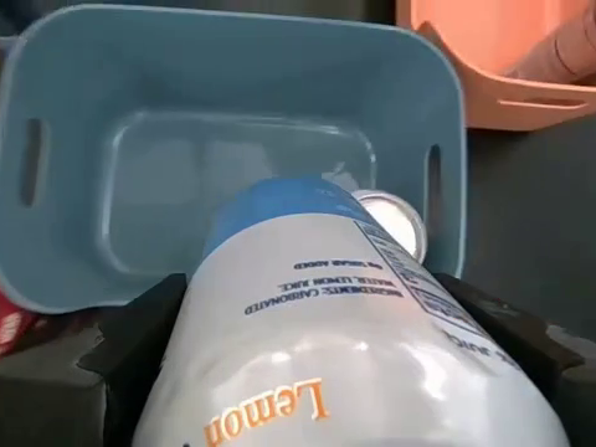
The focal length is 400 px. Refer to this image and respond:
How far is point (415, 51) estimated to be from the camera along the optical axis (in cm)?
25.7

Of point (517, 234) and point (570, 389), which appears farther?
point (517, 234)

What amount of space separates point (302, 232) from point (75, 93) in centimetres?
24.6

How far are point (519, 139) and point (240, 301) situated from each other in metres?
0.385

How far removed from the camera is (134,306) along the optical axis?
81mm

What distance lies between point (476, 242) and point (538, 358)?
0.316 meters

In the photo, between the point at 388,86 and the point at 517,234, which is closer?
the point at 388,86

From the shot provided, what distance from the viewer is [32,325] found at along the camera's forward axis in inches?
9.26

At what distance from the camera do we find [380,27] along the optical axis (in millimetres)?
245

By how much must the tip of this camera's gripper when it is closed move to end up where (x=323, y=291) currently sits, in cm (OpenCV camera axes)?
(0.2, -0.8, -4.1)

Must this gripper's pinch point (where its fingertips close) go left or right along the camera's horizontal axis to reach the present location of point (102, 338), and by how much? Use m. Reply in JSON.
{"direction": "left", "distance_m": 0.036}

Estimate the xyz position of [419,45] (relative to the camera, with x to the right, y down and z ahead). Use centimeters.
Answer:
(7.3, -10.9, 25.2)

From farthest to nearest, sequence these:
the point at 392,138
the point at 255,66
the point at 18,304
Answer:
the point at 392,138
the point at 255,66
the point at 18,304

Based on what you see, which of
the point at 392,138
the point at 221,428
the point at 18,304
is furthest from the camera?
the point at 392,138

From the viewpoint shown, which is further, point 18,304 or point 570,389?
point 18,304

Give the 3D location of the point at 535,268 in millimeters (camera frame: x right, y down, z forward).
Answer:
(206, 40, 365)

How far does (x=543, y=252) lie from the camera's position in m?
0.368

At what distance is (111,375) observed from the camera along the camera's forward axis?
2.42 inches

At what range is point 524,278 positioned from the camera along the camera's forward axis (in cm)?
36.3

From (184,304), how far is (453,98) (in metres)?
0.237

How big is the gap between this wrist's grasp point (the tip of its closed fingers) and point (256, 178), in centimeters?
24.2

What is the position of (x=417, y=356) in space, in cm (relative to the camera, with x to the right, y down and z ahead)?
(1.7, 1.9, 5.8)

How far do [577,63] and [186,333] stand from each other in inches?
13.80

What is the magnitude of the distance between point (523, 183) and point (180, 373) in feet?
1.269

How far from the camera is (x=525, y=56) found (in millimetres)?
356

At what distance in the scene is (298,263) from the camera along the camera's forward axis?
0.250 ft

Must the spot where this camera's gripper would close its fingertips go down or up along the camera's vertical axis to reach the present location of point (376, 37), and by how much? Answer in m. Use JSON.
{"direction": "up", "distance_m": 0.133}
